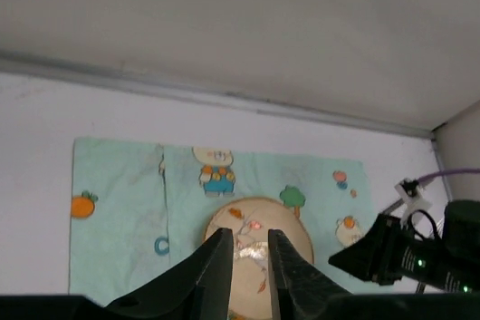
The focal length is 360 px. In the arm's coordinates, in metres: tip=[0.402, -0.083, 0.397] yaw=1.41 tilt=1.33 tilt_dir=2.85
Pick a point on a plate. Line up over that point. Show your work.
Plate: at (251, 216)
Spot straight below the gripper: (123, 312)
Gap right in the picture ≈ 0.179 m
Gap up in the picture ≈ 0.159 m
Picture right, in the arm's axes = (cos(yaw), sin(yaw)) = (cos(1.41), sin(1.41)) = (0.160, 0.987)
Picture up, in the arm's axes = (-sin(yaw), cos(yaw)) = (-0.987, 0.160)
Move = gap right × picture right + gap up × picture up = 0.179 × (0.160, 0.987) + 0.159 × (-0.987, 0.160) = (-0.128, 0.202) m
Goal = tip + move = (0.402, -0.083) + (-0.128, 0.202) = (0.274, 0.119) m
Distance to move = √((-0.128)² + 0.202²) = 0.239 m
Lined up already (within 0.02 m)? 0.239 ≥ 0.02, so no
